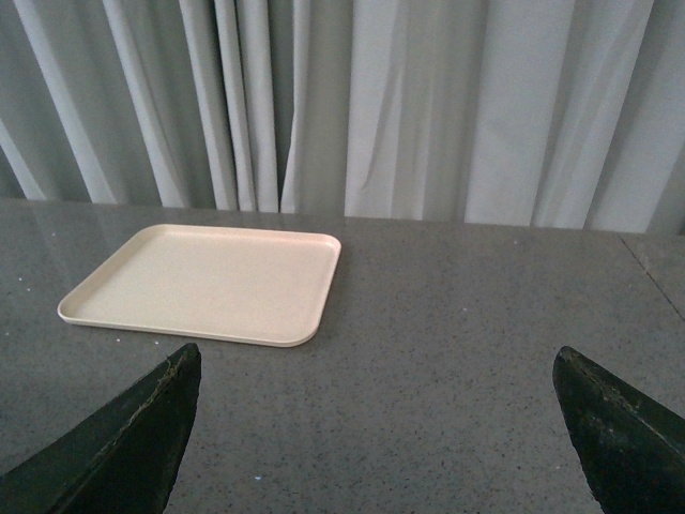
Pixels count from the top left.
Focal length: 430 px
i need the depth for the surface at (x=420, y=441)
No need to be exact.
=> 0.35 m
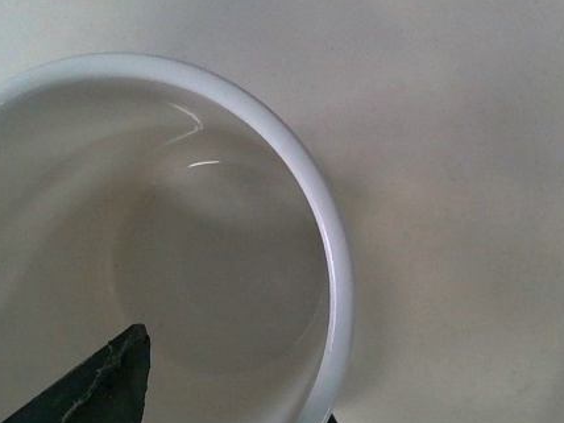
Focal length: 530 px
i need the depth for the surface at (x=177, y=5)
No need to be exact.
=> 0.20 m
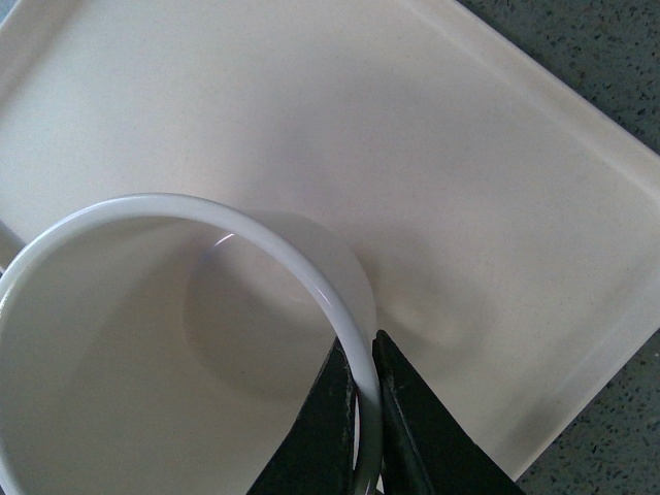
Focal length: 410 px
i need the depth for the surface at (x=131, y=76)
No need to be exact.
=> 0.19 m
